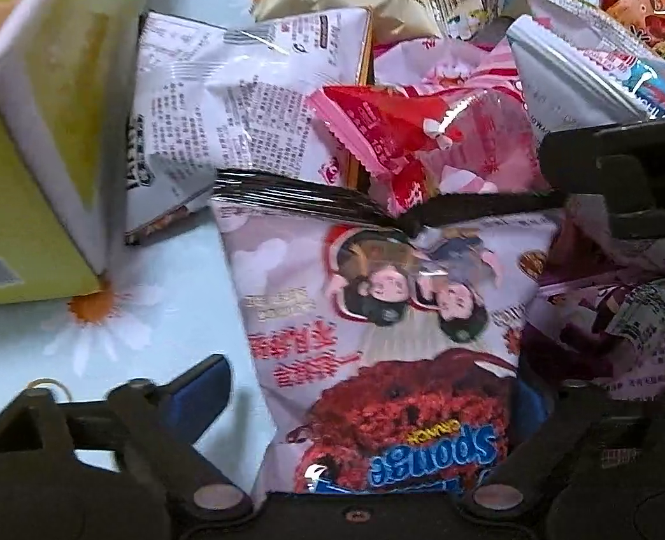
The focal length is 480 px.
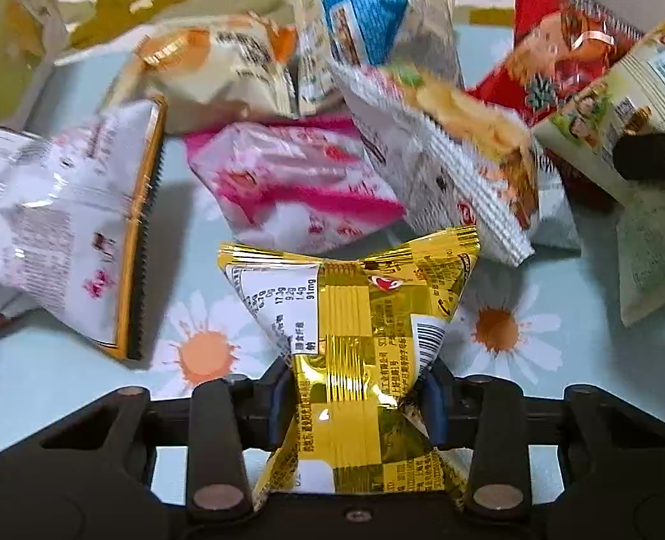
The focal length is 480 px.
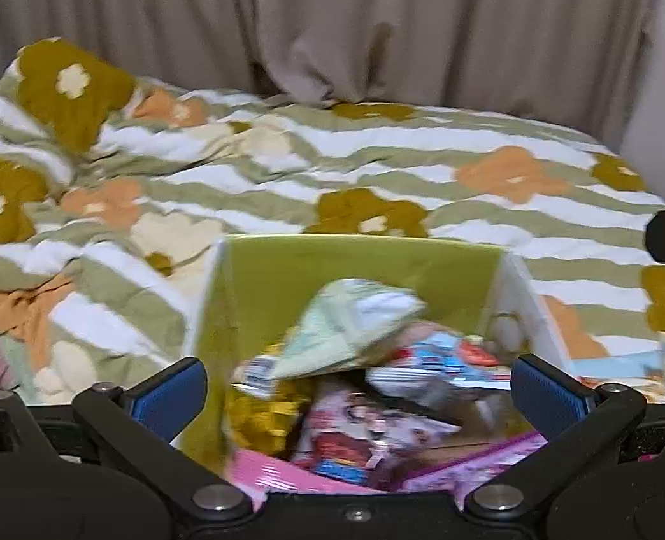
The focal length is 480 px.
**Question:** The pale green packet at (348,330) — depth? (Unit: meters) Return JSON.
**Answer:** {"estimate_m": 0.315}

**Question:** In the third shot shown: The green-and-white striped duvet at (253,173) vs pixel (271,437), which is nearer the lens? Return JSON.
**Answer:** {"estimate": "pixel (271,437)"}

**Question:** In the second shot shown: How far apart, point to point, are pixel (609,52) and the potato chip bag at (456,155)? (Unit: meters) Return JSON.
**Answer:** {"estimate_m": 0.146}

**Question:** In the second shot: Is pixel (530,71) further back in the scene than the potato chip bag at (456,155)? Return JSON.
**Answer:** {"estimate": true}

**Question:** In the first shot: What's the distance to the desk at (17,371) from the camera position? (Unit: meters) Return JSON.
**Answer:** {"estimate_m": 0.175}

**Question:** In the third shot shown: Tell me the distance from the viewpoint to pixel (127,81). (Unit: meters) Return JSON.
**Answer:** {"estimate_m": 1.002}

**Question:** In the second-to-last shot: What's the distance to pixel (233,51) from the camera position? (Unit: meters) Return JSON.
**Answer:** {"estimate_m": 0.235}

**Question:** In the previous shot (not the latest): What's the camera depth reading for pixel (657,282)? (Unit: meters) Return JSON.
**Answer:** {"estimate_m": 0.173}

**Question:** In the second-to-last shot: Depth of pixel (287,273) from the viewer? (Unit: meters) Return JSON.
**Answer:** {"estimate_m": 0.133}

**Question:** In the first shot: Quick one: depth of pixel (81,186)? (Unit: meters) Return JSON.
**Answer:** {"estimate_m": 0.159}

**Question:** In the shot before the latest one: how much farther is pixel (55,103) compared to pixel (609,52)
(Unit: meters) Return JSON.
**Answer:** {"estimate_m": 0.078}

